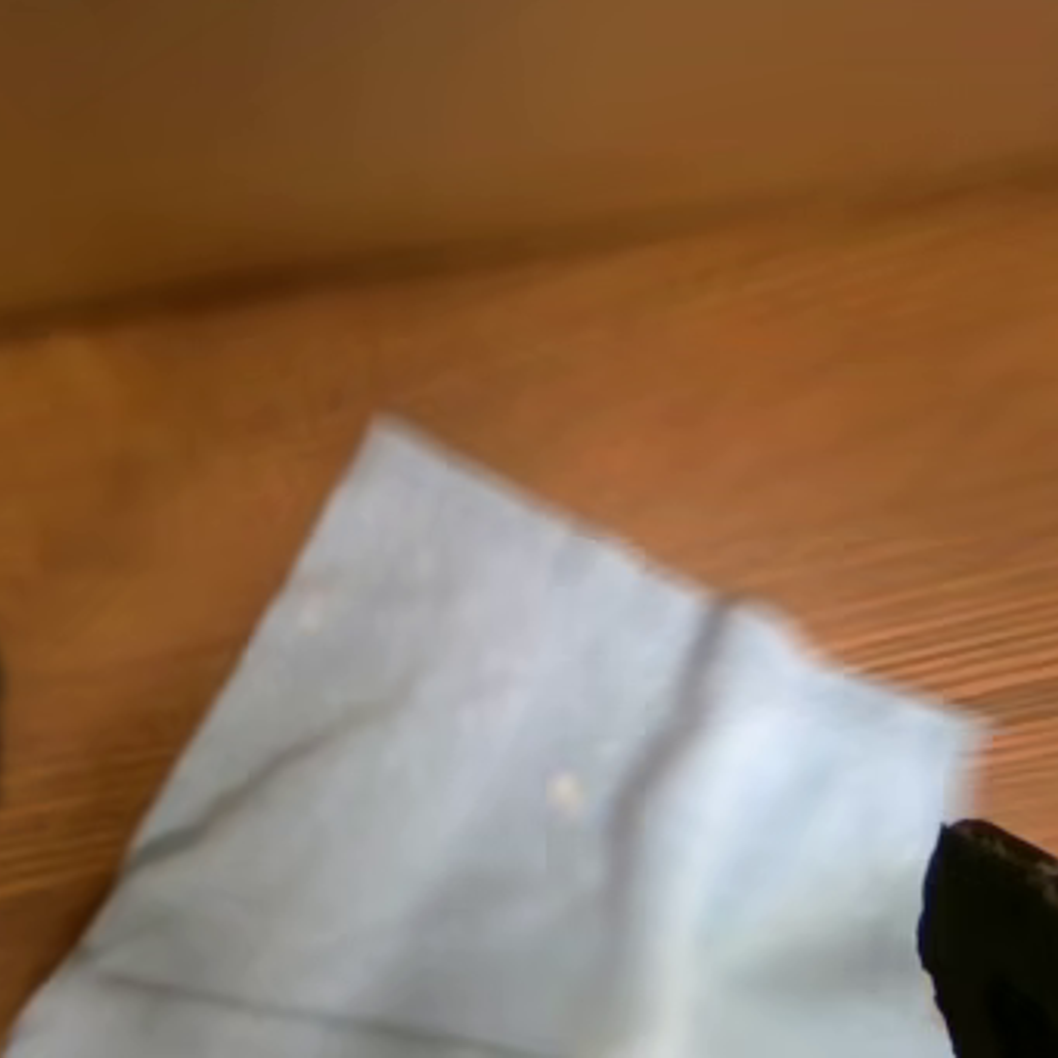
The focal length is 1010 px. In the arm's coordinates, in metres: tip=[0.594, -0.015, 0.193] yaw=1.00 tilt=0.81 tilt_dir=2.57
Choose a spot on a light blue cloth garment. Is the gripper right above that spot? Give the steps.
Light blue cloth garment: pixel (541, 829)
Where the gripper would land: (444, 867)
Error right in the picture ≈ 0.027 m
Error up in the picture ≈ 0.010 m
Picture right, in the arm's axes = (cos(yaw), sin(yaw)) = (cos(1.00), sin(1.00)) = (0.540, 0.841)
Picture up, in the arm's axes = (-sin(yaw), cos(yaw)) = (-0.841, 0.540)
Move = error right * picture right + error up * picture up = 0.027 * (0.540, 0.841) + 0.010 * (-0.841, 0.540) = (0.006, 0.028) m
New position = tip + move = (0.594, -0.015) + (0.006, 0.028) = (0.600, 0.013) m
Distance to move = sqrt(0.006^2 + 0.028^2) = 0.029 m
Lined up (within 0.02 m)? 0.029 >= 0.02, so no
